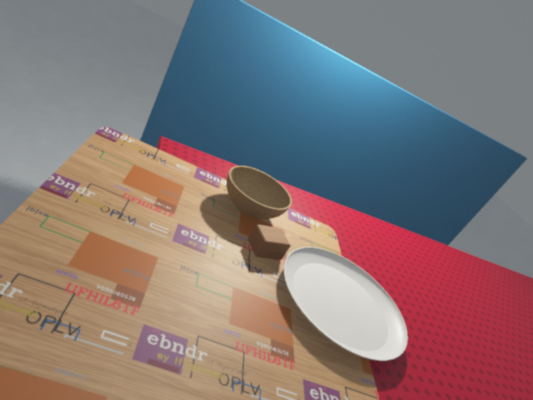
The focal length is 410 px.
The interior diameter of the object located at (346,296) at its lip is 17.6 cm.
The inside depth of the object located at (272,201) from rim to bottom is 4.0 cm.
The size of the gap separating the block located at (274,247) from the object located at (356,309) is 0.4 cm.
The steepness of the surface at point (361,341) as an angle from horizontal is 0°.
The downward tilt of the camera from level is 26°.
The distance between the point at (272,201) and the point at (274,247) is 12.2 cm.
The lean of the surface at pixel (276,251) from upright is 0°.
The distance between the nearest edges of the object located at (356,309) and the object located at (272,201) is 5.4 cm.
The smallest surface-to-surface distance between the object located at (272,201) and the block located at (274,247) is 2.2 cm.
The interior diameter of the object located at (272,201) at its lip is 9.6 cm.
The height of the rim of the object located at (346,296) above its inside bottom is 1.2 cm.
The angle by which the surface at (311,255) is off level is 28°.
